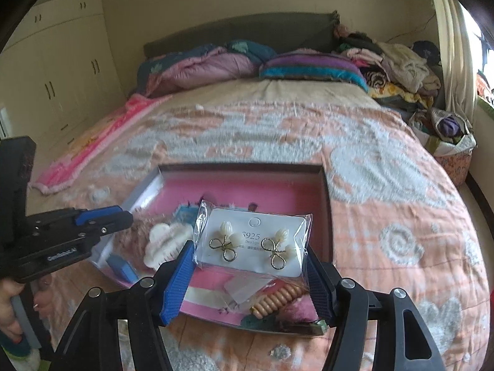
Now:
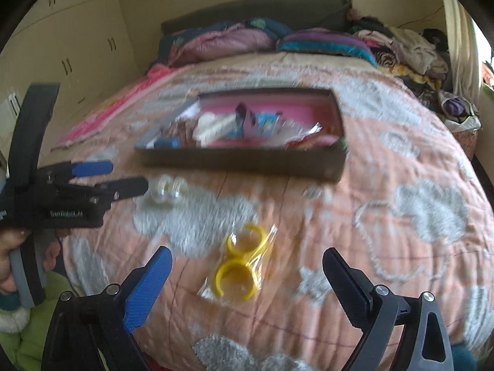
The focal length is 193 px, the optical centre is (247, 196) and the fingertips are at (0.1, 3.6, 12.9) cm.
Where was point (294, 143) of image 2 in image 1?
[266, 290]
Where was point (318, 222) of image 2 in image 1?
out of view
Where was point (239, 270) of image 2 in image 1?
out of view
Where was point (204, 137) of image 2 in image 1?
[156, 266]
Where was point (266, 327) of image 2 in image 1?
out of view
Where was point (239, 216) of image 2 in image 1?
[202, 370]
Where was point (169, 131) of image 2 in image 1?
[121, 241]
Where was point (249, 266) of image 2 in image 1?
out of view
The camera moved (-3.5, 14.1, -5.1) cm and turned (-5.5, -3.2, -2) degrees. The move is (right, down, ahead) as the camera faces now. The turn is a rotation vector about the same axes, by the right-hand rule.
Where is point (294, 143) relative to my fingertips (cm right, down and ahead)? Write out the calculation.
Match in image 1: (266, 290)
Lens distortion: too large to triangulate
Estimated depth ≈ 22.4 cm
Right of the camera ≈ 5.8 cm
Down from the camera ≈ -6.5 cm
From the fingertips = (right, down, depth) - fingertips = (5.8, -6.5, 22.4) - (0.1, 3.6, 12.9) = (5.7, -10.1, 9.5) cm
Between the fingers? no
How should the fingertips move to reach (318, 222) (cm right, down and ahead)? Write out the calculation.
Match in image 1: out of view, so can't triangulate
Estimated depth ≈ 17.5 cm
Right of the camera ≈ 6.8 cm
Down from the camera ≈ 2.5 cm
From the fingertips = (right, down, depth) - fingertips = (6.8, 2.5, 17.5) - (0.1, 3.6, 12.9) = (6.7, -1.1, 4.6) cm
Between the fingers? no
